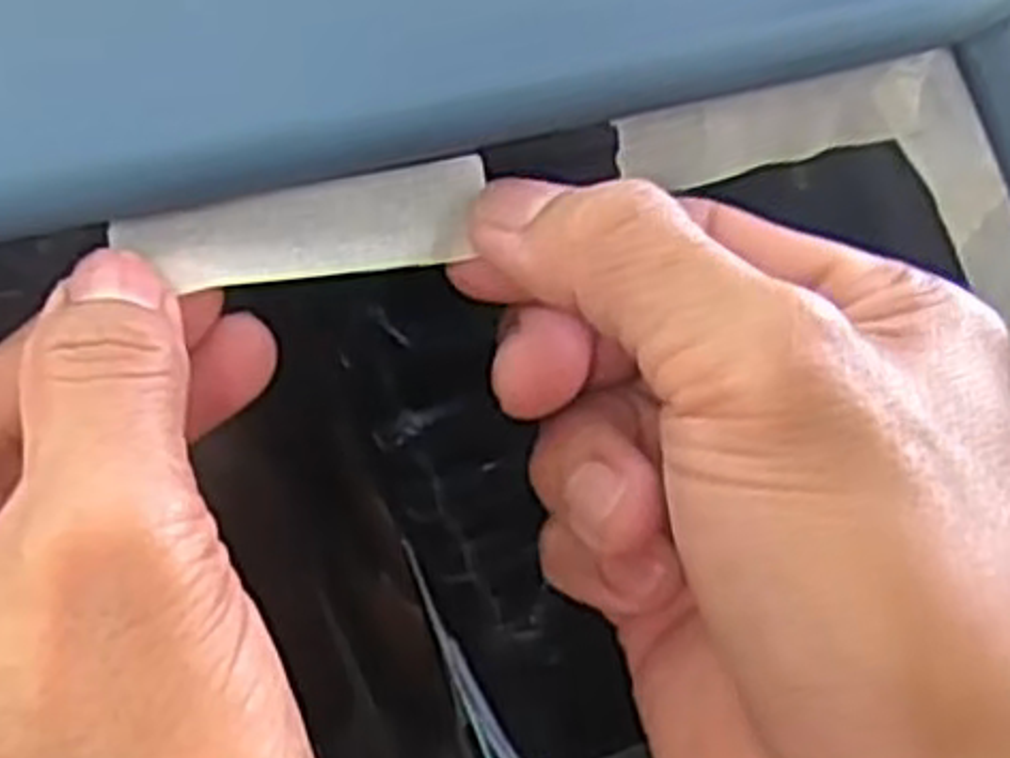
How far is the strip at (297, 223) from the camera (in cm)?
22.7
